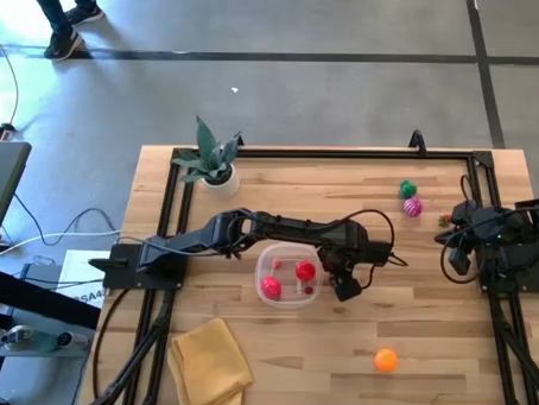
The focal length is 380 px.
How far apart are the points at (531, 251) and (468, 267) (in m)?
0.224
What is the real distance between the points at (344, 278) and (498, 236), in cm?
37.9
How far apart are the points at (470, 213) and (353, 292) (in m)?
0.331
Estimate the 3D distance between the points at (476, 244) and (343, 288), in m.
0.321
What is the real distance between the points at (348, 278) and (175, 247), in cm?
41.8
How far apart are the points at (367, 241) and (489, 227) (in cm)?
26.1
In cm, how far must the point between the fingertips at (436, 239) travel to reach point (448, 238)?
4.7
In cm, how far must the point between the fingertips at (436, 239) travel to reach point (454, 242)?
7.9
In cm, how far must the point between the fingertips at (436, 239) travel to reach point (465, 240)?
8.9
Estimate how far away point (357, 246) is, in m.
0.783
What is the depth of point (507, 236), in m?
0.699
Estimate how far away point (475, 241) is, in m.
0.794
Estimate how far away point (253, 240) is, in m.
0.764
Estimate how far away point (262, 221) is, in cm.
74.6
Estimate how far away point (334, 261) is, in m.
0.882
